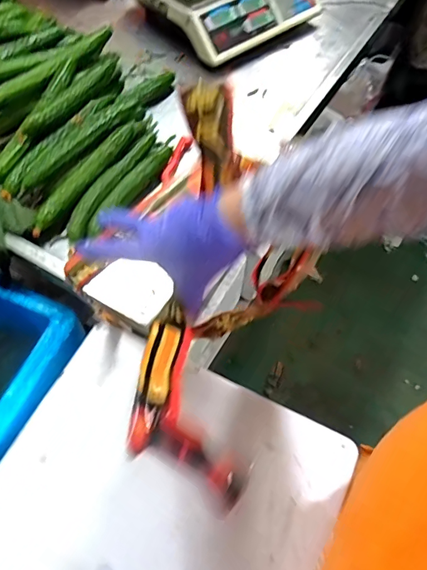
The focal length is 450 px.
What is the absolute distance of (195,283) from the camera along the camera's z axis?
1.449 feet

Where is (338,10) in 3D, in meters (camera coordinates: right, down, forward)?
(0.285, -0.628, 1.021)

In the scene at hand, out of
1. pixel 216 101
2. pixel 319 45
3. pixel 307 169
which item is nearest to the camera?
pixel 307 169

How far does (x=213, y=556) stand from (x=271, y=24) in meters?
0.940

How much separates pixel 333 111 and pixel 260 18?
0.552 meters

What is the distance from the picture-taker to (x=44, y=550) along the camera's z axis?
48.6 centimetres

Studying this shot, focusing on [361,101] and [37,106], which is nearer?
[37,106]

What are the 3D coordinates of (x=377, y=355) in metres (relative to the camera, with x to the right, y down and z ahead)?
(0.543, 0.233, 1.475)

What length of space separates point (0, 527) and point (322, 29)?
3.604 feet

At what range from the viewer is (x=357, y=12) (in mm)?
1030

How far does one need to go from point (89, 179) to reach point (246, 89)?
376mm

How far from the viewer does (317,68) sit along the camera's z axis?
3.198 feet

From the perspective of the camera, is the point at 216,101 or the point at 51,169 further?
the point at 51,169

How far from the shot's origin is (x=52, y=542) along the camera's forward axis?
49.0 cm

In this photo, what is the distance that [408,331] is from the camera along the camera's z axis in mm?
1500

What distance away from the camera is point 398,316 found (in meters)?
1.529

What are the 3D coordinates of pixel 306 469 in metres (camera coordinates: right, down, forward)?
(0.112, 0.223, 0.535)

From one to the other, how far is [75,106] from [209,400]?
50.5 centimetres

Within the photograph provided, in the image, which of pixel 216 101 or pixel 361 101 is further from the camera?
pixel 361 101

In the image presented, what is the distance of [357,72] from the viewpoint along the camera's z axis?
1556mm

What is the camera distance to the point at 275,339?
1475 mm

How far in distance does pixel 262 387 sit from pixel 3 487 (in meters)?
0.967

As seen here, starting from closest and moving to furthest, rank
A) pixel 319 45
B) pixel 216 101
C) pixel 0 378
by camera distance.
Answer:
pixel 216 101 < pixel 0 378 < pixel 319 45
